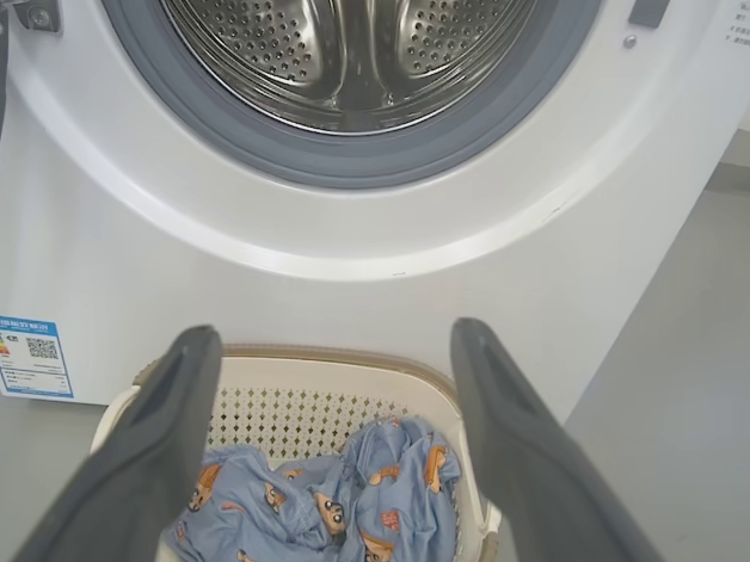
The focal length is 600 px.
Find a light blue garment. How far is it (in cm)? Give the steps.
Position in the image: (401, 539)
Edges: (355, 507), (455, 512)
Apparent span = √((455 - 355)² + (512 - 507)²) = 100 px
Actual span ≈ 8.0 cm
Depth = focal length × actual span / apparent span = 600 × 8.0 / 100 = 48.0 cm
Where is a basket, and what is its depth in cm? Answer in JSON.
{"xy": [300, 394], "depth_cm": 55.8}
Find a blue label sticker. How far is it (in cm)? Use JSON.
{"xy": [24, 340], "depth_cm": 53.6}
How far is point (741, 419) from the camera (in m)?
0.722
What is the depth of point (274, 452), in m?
0.583
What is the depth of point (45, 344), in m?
0.538
